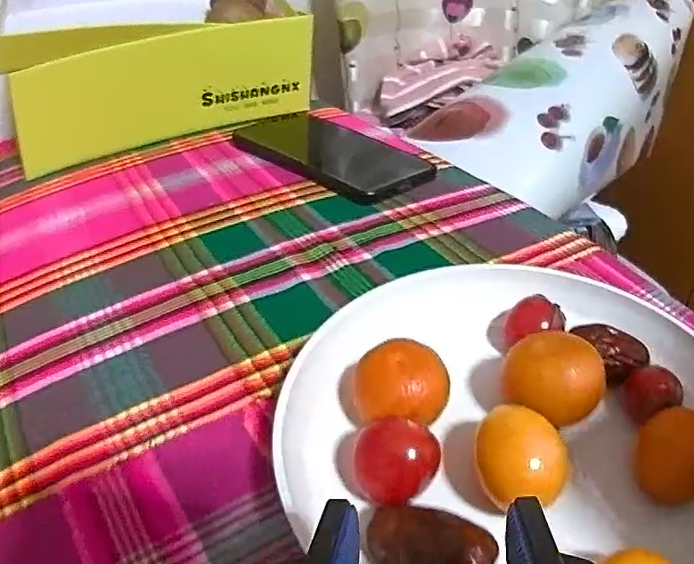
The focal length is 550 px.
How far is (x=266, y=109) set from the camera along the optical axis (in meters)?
0.49

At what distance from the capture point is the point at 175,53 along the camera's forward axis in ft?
1.36

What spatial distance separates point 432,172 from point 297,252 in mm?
133

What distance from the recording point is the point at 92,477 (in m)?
0.18

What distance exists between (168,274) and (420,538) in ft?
0.66

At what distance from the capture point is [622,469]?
18.0cm

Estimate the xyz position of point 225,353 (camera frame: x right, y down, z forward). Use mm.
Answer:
(-54, 30, 238)

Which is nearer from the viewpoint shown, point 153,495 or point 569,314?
point 153,495

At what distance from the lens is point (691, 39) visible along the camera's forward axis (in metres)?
0.74

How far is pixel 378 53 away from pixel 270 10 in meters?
0.22

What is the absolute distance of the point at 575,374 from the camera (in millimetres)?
180

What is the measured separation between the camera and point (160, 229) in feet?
1.07

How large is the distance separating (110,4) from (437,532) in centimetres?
55.2

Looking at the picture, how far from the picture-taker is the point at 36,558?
0.504 ft

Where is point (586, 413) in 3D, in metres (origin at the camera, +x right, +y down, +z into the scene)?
(0.086, 0.047, 0.181)

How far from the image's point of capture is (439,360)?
0.633 ft

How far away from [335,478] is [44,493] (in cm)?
11.4

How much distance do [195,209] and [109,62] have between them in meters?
0.17

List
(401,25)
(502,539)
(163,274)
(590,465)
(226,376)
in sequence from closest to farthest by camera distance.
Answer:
(502,539) → (590,465) → (226,376) → (163,274) → (401,25)

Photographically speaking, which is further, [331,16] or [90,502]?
[331,16]

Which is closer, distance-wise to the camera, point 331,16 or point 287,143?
point 287,143

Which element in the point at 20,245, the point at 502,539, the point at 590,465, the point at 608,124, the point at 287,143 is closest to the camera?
the point at 502,539

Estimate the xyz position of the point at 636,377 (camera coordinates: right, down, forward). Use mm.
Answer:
(116, 36, 196)
